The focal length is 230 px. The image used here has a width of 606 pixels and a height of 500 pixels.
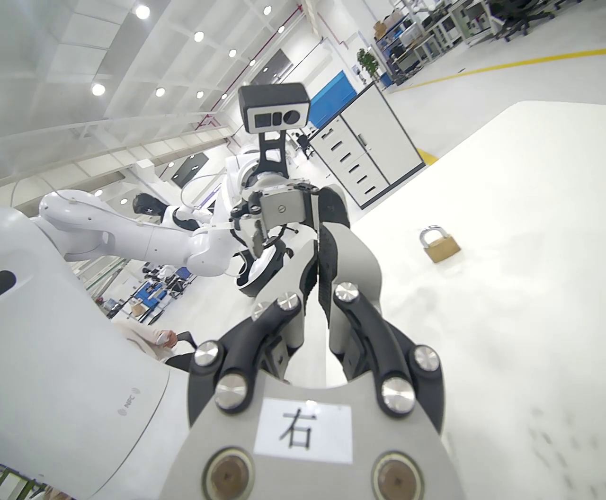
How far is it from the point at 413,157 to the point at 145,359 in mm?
2370

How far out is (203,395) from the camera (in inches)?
2.84

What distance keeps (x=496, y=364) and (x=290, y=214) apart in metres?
0.254

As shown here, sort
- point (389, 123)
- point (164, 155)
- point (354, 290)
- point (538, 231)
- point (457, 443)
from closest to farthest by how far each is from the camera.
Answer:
point (354, 290) → point (457, 443) → point (538, 231) → point (389, 123) → point (164, 155)

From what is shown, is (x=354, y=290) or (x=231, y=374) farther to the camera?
(x=354, y=290)

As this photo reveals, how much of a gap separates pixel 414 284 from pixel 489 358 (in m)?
0.146

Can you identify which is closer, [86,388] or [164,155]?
[86,388]

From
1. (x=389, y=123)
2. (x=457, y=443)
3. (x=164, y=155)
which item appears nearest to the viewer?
(x=457, y=443)

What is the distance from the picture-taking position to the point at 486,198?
35.9 cm

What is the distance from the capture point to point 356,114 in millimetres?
1980

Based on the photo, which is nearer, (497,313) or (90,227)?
(497,313)

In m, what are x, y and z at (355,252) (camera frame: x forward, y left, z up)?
(0.115, -0.025, -0.008)

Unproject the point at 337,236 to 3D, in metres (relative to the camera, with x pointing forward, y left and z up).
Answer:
(0.125, -0.017, 0.000)

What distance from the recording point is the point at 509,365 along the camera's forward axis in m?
0.198

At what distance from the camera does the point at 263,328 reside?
0.088 m

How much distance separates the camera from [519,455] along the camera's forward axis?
149mm

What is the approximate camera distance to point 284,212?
0.835ft

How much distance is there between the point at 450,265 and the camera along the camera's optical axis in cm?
32.5

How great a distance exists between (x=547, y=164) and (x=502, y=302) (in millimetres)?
238

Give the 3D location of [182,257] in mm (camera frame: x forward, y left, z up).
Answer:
(545, 305, -51)

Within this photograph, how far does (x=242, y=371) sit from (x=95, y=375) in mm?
382

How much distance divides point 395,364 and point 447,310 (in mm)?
264

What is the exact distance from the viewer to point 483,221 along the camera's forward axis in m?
0.333
